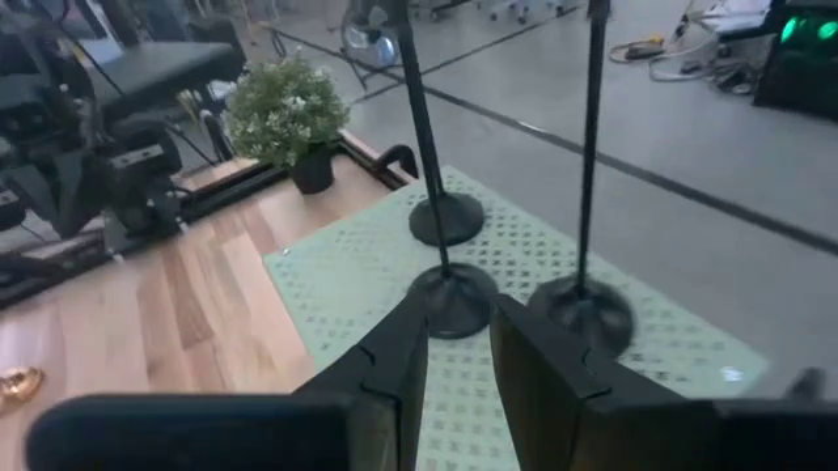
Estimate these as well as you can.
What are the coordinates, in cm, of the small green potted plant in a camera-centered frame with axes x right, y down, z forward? -17.7, -17.2, 58.3
